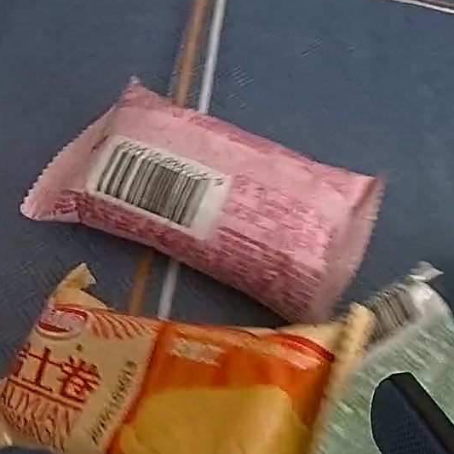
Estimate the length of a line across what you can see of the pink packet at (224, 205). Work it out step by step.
Physical span ≈ 10.5 cm
Endpoints: (69, 144), (361, 259)
Span in pixels = √((361 − 69)² + (259 − 144)²) = 314 px
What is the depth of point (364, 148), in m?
0.199
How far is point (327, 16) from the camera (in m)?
0.238
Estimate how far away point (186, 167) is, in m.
0.157
